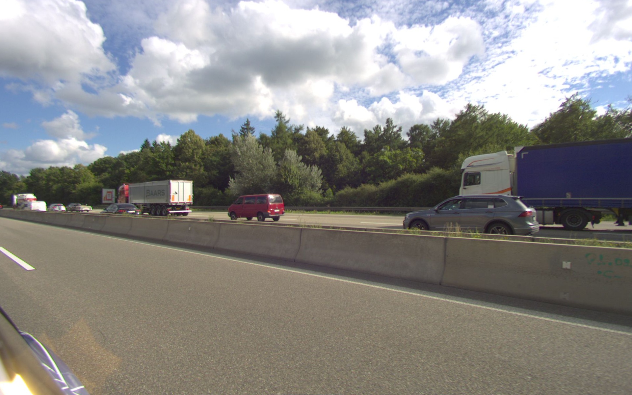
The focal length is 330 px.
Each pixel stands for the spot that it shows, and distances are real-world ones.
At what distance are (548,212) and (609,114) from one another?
42.0m

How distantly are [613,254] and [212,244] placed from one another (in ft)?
30.5

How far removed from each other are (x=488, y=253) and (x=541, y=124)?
2139 inches

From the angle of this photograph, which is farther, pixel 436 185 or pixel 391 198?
pixel 391 198

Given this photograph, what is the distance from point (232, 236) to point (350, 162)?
50.6 m

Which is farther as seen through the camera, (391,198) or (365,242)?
(391,198)

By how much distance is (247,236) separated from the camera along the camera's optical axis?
941 centimetres

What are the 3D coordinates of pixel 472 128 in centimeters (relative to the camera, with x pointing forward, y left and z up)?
(4583, -2252, 915)

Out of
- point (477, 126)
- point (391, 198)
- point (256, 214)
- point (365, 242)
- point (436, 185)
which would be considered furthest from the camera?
point (477, 126)

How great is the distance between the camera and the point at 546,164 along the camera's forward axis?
15.9 m

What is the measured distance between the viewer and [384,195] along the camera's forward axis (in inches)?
1482

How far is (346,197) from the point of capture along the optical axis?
42008 mm

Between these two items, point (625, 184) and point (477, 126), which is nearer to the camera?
point (625, 184)

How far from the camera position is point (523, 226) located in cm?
1059

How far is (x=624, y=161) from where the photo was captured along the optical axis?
14079 millimetres

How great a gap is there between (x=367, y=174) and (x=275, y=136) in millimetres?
29633

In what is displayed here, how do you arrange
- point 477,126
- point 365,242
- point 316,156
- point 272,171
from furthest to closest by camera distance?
1. point 316,156
2. point 272,171
3. point 477,126
4. point 365,242

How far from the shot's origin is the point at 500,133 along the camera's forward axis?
154 feet

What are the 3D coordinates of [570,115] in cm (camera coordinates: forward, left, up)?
(4106, -3240, 981)

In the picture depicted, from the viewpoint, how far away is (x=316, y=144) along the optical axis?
63.1 meters

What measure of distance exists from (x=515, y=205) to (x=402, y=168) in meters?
42.9

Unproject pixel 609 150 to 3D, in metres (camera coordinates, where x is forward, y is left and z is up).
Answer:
(14.39, -13.05, 1.94)

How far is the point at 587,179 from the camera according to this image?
14.9 m
